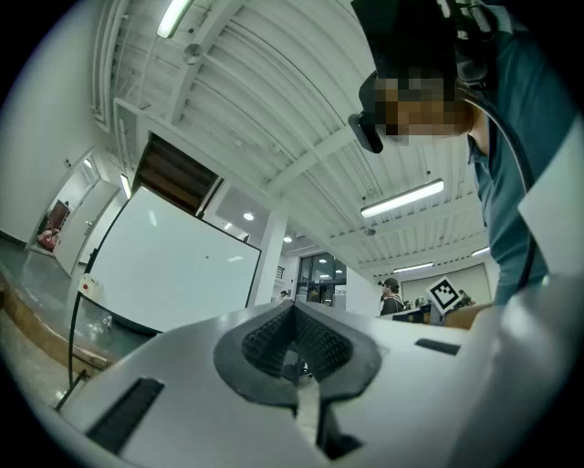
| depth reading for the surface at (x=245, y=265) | 1.2 meters |
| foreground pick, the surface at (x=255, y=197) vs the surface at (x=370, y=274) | the surface at (x=255, y=197) |
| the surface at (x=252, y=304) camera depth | 1.4 meters |
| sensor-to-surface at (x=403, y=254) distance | 3.3 meters |
